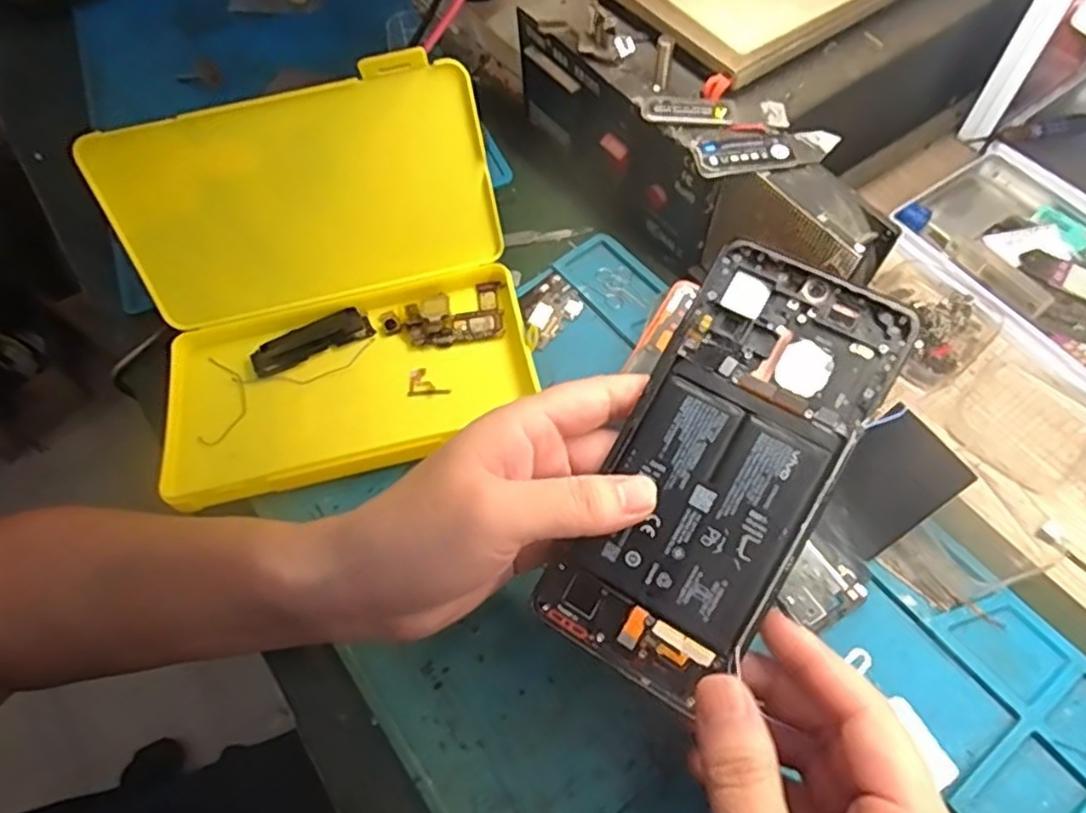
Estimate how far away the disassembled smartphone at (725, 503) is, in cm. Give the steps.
Edge pixels: (830, 275), (612, 669)
Physical size across the line of sight ≈ 16.7 cm
Apparent size = sqrt((830 - 612)^2 + (669 - 275)^2) = 450 px
Focal length ≈ 680 px
Depth = focal length * physical size / apparent size = 680 * 16.7 / 450 = 25.2 cm
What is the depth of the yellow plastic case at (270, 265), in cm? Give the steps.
Edge pixels: (85, 181), (472, 85)
Physical size across the line of sight ≈ 19.8 cm
Apparent size = sqrt((472 - 85)^2 + (181 - 85)^2) = 399 px
Depth = focal length * physical size / apparent size = 680 * 19.8 / 399 = 33.7 cm
